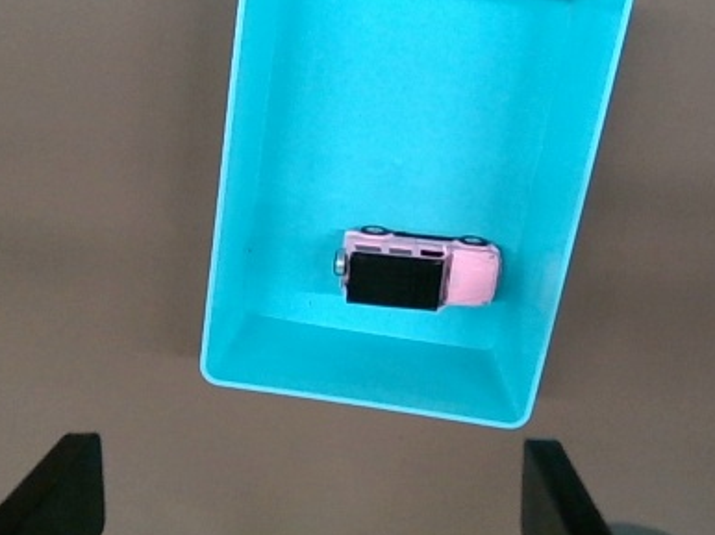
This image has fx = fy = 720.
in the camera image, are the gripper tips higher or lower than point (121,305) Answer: Lower.
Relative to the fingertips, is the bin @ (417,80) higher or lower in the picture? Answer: Higher.
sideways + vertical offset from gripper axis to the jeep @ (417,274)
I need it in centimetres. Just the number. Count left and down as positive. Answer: [-5.2, 4.2]
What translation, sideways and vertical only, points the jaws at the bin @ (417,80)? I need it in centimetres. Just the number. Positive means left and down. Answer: [-5.3, -10.0]
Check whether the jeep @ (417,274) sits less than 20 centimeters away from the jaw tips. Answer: No.
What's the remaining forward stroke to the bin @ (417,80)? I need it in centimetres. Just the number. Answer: 38.3
